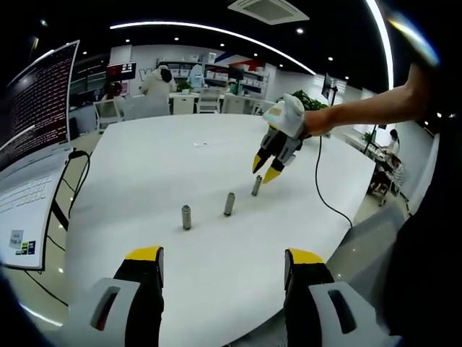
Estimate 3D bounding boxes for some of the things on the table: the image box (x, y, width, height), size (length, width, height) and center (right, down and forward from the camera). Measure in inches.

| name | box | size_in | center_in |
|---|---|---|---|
| silver metal cylinder | [182, 205, 9, 25] | [0.6, 0.4, 2.2] | [-3.1, 3.3, 10.2] |
| silver metal cylinder | [224, 192, 11, 25] | [0.5, 0.5, 2.2] | [-0.2, 2.6, 12.1] |

